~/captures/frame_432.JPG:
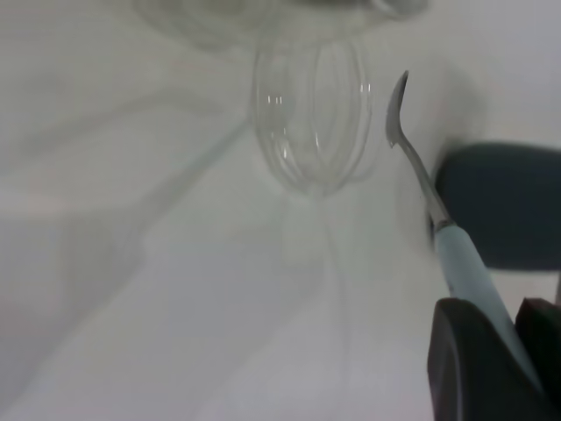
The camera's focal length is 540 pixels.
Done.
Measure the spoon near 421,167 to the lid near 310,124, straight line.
My estimate is 137mm.
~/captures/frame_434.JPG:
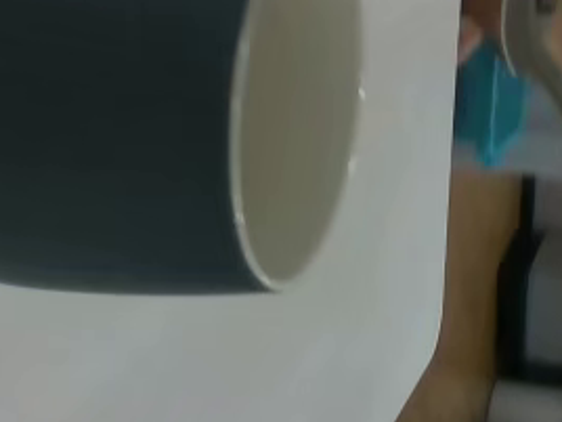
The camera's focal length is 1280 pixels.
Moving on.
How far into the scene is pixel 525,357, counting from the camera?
5076mm.
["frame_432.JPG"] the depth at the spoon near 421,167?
Roughly 378mm.
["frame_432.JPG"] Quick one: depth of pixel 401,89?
Somewhere near 343mm.
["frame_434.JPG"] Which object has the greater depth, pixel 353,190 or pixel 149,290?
Pixel 353,190 sits farther back.
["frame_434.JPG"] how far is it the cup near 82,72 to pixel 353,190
It's about 420mm.
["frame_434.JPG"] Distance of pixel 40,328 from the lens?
Roughly 363mm from the viewpoint.
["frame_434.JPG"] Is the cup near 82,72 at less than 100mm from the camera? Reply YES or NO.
NO
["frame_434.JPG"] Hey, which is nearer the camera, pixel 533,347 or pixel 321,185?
I'd say pixel 321,185.
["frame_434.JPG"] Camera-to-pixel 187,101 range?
I'd say 232mm.
